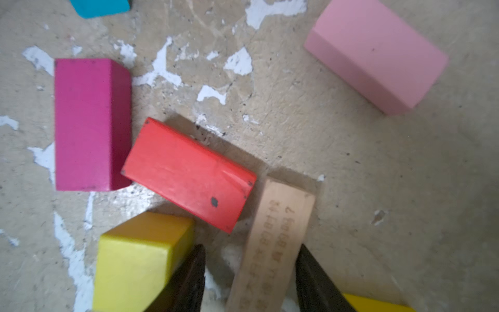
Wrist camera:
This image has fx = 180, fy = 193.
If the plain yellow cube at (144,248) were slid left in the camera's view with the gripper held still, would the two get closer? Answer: No
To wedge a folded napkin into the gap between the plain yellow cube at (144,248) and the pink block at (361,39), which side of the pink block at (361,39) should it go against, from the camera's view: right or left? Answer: Left
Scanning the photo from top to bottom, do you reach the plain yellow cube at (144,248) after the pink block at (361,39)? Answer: Yes
